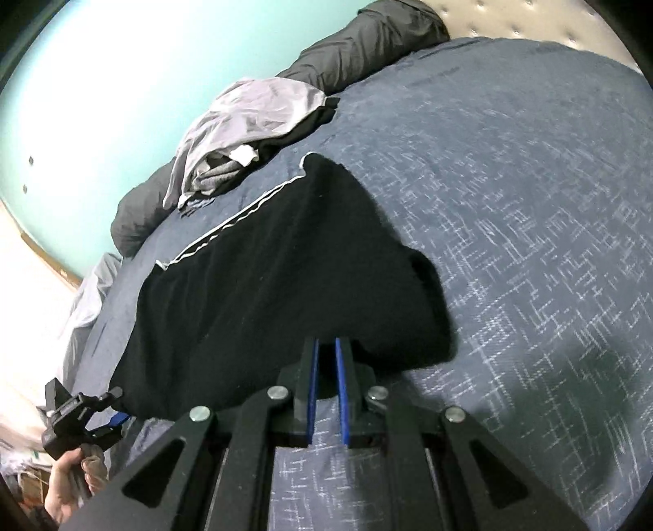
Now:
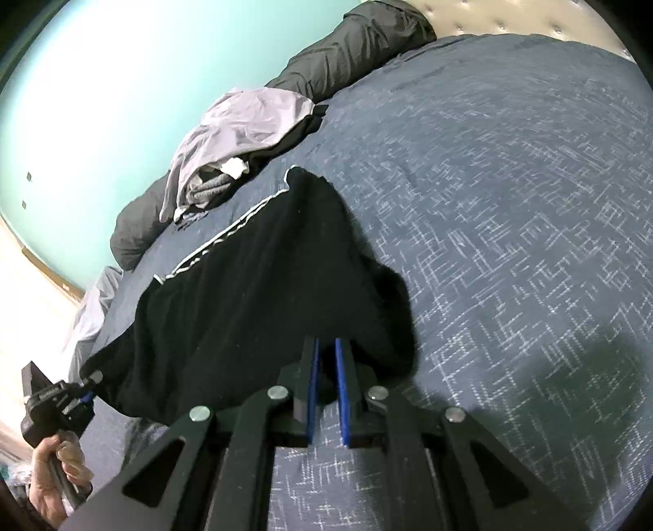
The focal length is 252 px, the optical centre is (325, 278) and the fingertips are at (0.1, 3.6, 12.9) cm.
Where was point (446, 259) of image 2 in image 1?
[476, 247]
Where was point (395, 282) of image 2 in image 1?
[427, 268]
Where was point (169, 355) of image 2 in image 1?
[174, 345]
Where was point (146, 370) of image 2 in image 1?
[149, 362]
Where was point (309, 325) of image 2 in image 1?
[332, 311]
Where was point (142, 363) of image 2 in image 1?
[144, 354]
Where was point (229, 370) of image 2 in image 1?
[247, 356]
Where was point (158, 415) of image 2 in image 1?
[164, 410]
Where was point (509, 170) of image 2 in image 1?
[531, 167]
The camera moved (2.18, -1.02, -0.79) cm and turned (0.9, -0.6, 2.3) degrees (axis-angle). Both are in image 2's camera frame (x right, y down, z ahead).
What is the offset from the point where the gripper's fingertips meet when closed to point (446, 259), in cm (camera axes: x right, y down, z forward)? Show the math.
In image 1: (476, 247)
Lens distortion: too large to triangulate
Estimated depth ≈ 14.9 cm
Right of the camera ≈ 7.8 cm
Down from the camera ≈ -1.2 cm
From the fingertips = (right, down, depth) − fingertips = (7.8, -1.2, 14.9) − (0.1, 3.6, 12.9) = (7.7, -4.8, 2.0) cm
Would closing now pinch that exact spot? no
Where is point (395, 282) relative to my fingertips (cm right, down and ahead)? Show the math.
In image 1: (427, 268)
Lens distortion: too large to triangulate
Estimated depth ≈ 16.2 cm
Right of the camera = (x − centre x) × depth / focal length = (395 − 325) × 16.2 / 252 = 4.5 cm
Down from the camera = (y − centre y) × depth / focal length = (282 − 278) × 16.2 / 252 = 0.3 cm
From the fingertips = (right, down, depth) − fingertips = (4.5, 0.3, 16.2) − (0.1, 3.6, 12.9) = (4.4, -3.3, 3.3) cm
Would closing now pinch that exact spot? no
